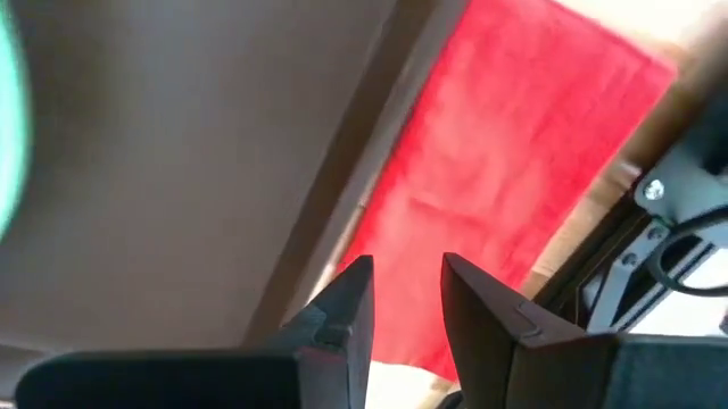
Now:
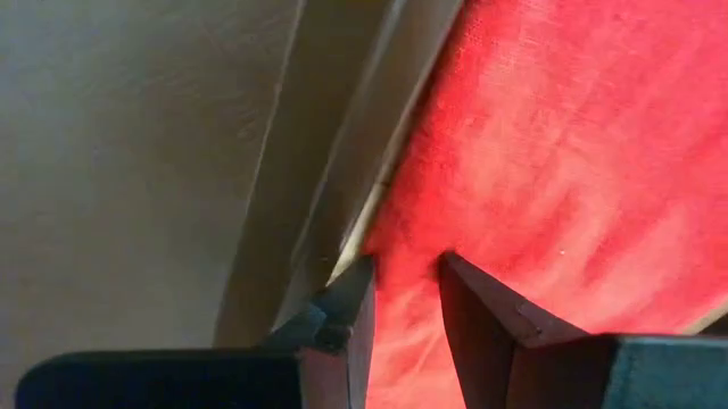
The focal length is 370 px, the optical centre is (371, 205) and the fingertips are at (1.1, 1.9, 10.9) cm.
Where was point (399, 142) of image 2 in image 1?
[393, 143]
